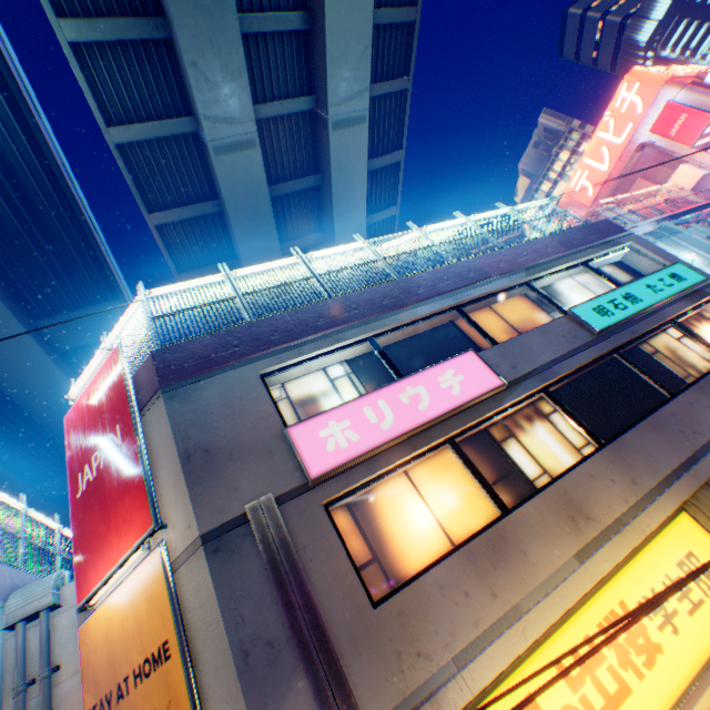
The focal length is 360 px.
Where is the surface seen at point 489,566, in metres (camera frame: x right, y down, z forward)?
(2.05, 3.21, 5.39)

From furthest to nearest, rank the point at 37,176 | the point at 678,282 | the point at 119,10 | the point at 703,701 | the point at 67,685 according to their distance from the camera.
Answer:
1. the point at 37,176
2. the point at 119,10
3. the point at 678,282
4. the point at 67,685
5. the point at 703,701

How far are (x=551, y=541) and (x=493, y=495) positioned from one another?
1.06m

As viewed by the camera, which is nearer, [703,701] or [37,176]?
[703,701]

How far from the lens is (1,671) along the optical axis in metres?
8.47

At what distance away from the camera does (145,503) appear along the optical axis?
232 inches

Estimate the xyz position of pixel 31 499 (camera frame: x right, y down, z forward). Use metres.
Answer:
(-22.74, 10.18, 24.97)

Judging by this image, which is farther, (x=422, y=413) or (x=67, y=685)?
(x=67, y=685)

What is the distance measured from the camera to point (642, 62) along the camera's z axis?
247ft

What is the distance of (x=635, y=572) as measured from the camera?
562cm

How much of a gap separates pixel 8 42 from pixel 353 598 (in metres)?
21.2

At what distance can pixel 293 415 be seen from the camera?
7508 millimetres

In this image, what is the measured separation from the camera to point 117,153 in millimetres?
14242

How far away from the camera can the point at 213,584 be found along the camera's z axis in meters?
4.93

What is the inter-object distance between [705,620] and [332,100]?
19.2m

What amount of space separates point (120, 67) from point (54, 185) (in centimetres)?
590

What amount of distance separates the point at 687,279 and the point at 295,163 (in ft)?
55.6

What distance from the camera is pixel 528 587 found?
17.2 ft

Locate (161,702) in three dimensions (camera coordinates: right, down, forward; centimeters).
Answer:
(-254, 456, 465)

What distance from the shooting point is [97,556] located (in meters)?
6.35

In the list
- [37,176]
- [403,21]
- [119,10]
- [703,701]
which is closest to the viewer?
[703,701]

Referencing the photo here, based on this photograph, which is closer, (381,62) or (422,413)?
(422,413)

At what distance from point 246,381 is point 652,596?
6.51 meters
